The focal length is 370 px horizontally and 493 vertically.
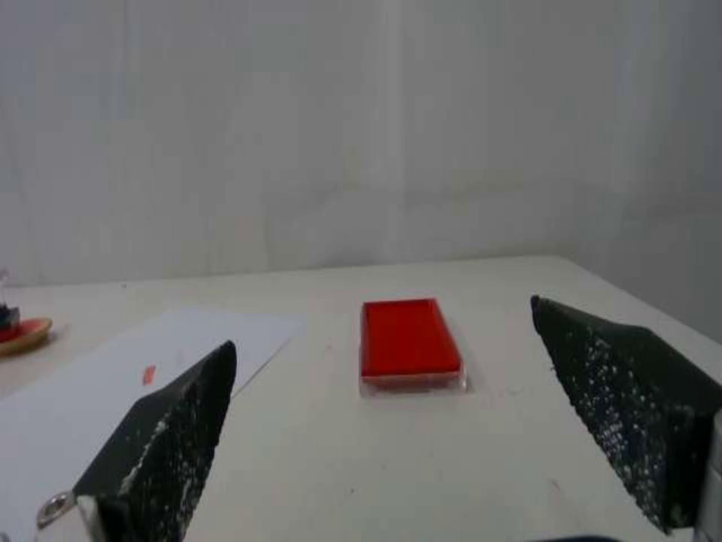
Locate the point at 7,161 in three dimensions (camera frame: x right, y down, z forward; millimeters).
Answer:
(-552, -130, 564)

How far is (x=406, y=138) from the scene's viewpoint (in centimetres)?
56.1

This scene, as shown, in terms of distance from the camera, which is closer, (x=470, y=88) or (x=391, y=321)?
(x=391, y=321)

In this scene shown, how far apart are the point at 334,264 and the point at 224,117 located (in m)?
0.239

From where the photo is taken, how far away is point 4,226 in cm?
58.7

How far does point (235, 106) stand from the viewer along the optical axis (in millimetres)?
548

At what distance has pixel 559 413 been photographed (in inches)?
10.70

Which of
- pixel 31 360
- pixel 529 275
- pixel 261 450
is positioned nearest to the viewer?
pixel 261 450

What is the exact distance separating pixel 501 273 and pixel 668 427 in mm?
486

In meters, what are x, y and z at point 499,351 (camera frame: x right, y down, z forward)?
(0.132, 0.057, 0.350)

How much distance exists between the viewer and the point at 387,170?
0.572 meters

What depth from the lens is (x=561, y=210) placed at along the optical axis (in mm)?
586

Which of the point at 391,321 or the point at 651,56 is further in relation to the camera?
the point at 651,56

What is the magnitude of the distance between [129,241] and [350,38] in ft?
1.401

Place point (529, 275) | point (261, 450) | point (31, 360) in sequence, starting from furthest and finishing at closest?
point (529, 275)
point (31, 360)
point (261, 450)

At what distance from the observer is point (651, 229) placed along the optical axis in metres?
0.587

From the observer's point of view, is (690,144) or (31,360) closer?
(31,360)

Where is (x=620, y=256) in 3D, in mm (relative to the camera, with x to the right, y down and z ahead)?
(429, -21, 599)

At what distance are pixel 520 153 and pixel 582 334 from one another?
0.527 meters

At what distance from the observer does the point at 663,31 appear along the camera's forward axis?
525mm

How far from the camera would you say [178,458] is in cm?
8.7

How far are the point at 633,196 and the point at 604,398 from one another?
0.625 m

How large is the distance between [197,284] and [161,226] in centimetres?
9.8
